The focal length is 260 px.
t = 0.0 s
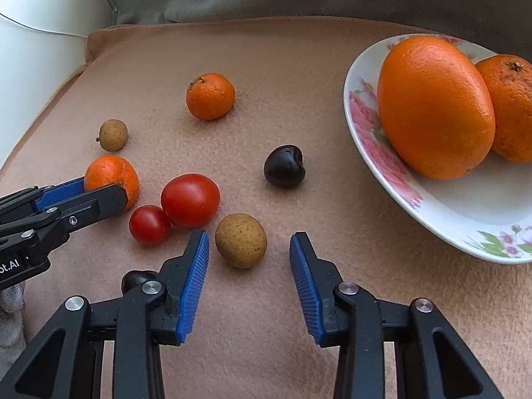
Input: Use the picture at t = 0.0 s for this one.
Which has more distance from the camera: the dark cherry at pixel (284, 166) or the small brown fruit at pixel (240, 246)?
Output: the dark cherry
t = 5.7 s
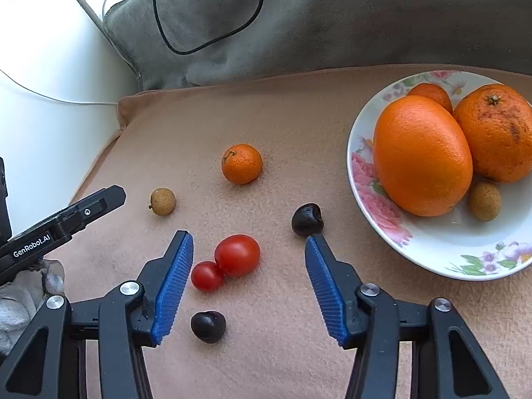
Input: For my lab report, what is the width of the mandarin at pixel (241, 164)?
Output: 1.5 inches
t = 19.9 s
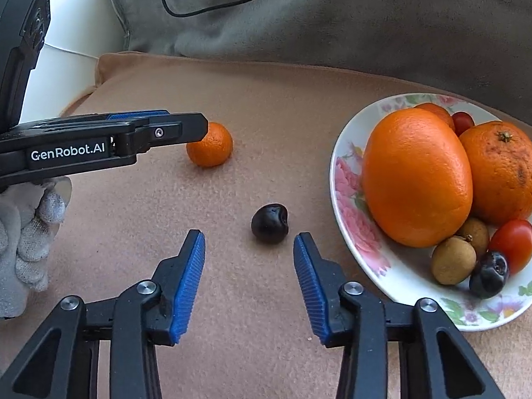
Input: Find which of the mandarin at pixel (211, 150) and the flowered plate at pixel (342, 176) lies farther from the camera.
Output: the mandarin
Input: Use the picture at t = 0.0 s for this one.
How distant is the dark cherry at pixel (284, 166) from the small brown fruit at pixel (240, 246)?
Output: 1.9 inches
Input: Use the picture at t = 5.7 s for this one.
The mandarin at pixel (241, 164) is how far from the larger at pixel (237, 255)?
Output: 3.3 inches
